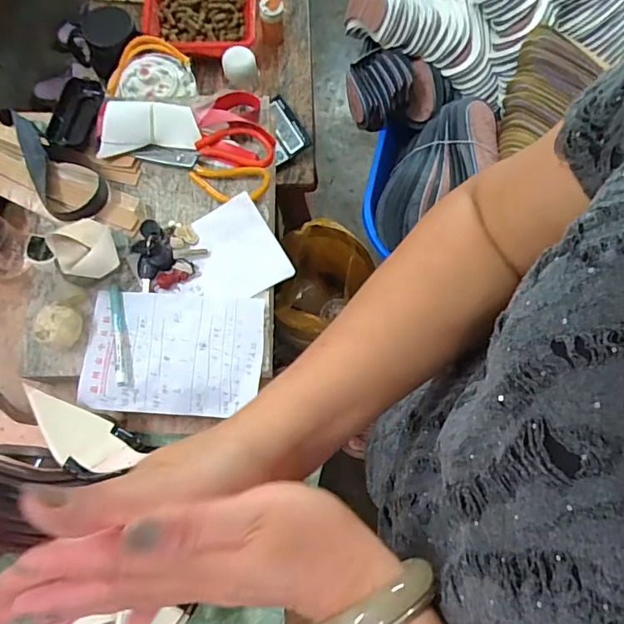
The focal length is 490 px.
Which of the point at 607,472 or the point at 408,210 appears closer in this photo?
the point at 607,472

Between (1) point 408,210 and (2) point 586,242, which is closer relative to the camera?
(2) point 586,242

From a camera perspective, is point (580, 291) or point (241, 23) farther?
point (241, 23)

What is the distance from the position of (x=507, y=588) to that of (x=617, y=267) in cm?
12.5

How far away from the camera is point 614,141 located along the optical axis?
0.21 meters

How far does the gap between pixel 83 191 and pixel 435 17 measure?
0.61 meters

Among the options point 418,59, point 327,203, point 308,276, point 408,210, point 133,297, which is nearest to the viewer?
point 133,297

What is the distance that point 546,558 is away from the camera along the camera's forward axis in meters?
0.17

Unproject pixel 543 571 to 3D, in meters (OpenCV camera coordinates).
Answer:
(0.082, 0.092, 0.173)

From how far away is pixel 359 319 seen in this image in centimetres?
30.1

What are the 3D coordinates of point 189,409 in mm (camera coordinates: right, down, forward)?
(-147, 117, 582)

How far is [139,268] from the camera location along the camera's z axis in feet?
2.02

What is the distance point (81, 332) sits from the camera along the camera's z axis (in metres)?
0.60

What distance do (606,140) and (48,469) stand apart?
575mm

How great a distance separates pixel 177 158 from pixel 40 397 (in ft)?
1.13

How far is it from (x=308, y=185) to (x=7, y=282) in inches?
21.93

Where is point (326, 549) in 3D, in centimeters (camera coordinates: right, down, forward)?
(0.7, 11.0, 22.5)

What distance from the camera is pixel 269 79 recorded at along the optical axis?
106.1 cm

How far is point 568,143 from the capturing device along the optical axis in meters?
0.24

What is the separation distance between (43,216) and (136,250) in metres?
0.14

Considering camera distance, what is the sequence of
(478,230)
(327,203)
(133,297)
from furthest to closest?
(327,203), (133,297), (478,230)

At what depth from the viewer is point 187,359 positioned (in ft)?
1.93

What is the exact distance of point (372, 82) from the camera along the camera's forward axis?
0.82m
